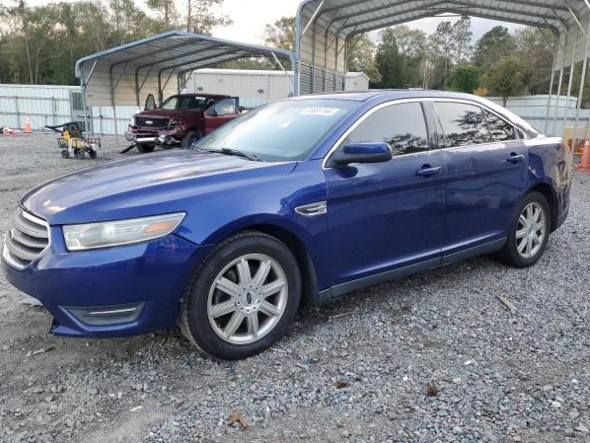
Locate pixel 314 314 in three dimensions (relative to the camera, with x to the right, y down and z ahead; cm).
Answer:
(15, 71, 390)

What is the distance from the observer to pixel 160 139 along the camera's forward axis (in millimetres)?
14449

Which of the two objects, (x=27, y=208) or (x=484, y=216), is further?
(x=484, y=216)

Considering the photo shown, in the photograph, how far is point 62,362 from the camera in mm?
3121

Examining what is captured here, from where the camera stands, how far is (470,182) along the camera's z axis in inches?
165

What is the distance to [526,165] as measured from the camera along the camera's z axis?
15.4 feet

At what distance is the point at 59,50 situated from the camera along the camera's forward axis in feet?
156

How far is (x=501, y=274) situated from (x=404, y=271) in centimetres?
143

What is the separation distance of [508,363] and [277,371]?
4.69ft

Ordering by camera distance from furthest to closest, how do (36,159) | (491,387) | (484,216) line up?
(36,159) > (484,216) > (491,387)

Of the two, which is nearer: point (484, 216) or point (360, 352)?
point (360, 352)

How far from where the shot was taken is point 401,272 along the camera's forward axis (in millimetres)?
3863

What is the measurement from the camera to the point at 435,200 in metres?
3.95

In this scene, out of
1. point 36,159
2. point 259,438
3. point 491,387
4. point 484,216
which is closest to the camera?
point 259,438

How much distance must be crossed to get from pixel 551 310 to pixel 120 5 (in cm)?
4940

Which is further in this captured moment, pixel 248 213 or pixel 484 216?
pixel 484 216

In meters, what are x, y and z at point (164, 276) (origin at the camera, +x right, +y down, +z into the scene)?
(-0.71, 0.30, 2.76)

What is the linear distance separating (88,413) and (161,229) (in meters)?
1.02

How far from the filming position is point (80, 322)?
9.07 feet

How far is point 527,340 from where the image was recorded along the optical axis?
3.50 metres

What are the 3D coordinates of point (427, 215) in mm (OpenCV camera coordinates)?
(1014, -46, 3924)

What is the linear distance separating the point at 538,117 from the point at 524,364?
26390 millimetres

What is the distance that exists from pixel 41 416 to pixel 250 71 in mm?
29097
